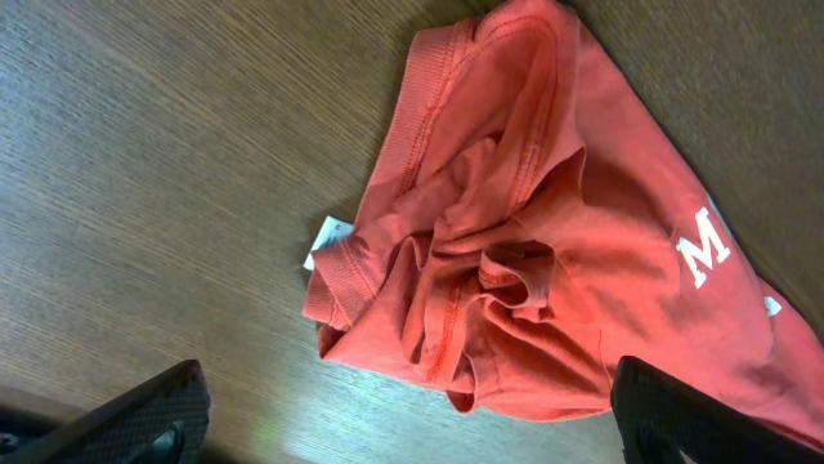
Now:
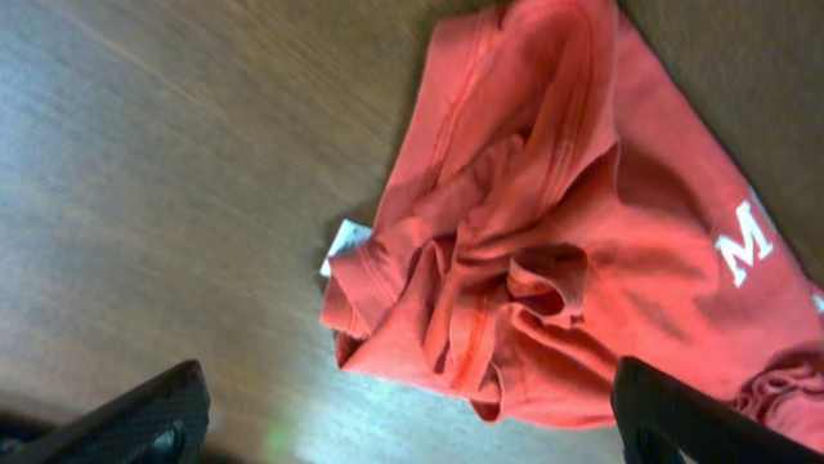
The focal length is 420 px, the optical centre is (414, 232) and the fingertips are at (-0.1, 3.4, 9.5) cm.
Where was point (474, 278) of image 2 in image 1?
[448, 271]
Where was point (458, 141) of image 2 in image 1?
[435, 143]
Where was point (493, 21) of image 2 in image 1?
[467, 33]
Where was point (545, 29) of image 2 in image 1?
[515, 42]
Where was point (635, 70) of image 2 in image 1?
[598, 81]
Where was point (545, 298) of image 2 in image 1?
[512, 290]
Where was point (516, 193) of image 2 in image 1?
[488, 193]
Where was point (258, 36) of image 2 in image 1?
[251, 48]
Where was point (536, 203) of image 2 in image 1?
[505, 202]
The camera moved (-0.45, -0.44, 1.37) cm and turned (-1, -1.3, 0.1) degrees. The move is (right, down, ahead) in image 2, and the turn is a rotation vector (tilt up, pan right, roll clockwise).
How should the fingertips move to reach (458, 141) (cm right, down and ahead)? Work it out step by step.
Match in image 1: (435, 143)
Lens distortion: small
With the camera's turn undone = (435, 143) rotated by (1, 1.3, -0.1) degrees = (445, 135)
Disparity in x = 445 − 458 = -13 px
Pixels from centre = 445 − 414 = 31 px
Depth = (focal length × move right − pixels from centre × move ahead) / disparity = (420 × (-0.45) − 31 × 1.37) / (-13) = (-189 − 42.47) / (-13) = -231.47 / (-13) = 17.8 cm
Right of the camera = (x − centre x) × depth / focal length = (458 − 414) × 17.8 / 420 = 1.9 cm
Down from the camera = (y − centre y) × depth / focal length = (141 − 232) × 17.8 / 420 = -3.9 cm
Offset = (right, down, depth) − fingertips = (1.9, -3.9, 17.8) − (-0.1, 3.4, 9.5) = (2.0, -7.3, 8.3) cm
Would closing now pinch that exact spot? no
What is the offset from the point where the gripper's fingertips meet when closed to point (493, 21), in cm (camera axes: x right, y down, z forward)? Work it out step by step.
Match in image 1: (467, 33)
Lens distortion: small
With the camera's turn undone = (467, 33) rotated by (1, 1.3, -0.1) degrees = (477, 23)
Disparity in x = 477 − 493 = -16 px
Pixels from centre = 477 − 414 = 63 px
Depth = (focal length × move right − pixels from centre × move ahead) / disparity = (420 × (-0.45) − 63 × 1.37) / (-16) = (-189 − 86.31) / (-16) = -275.31 / (-16) = 17.2 cm
Right of the camera = (x − centre x) × depth / focal length = (493 − 414) × 17.2 / 420 = 3.2 cm
Down from the camera = (y − centre y) × depth / focal length = (21 − 232) × 17.2 / 420 = -8.6 cm
Offset = (right, down, depth) − fingertips = (3.2, -8.6, 17.2) − (-0.1, 3.4, 9.5) = (3.3, -12.0, 7.7) cm
Would closing now pinch that exact spot? no
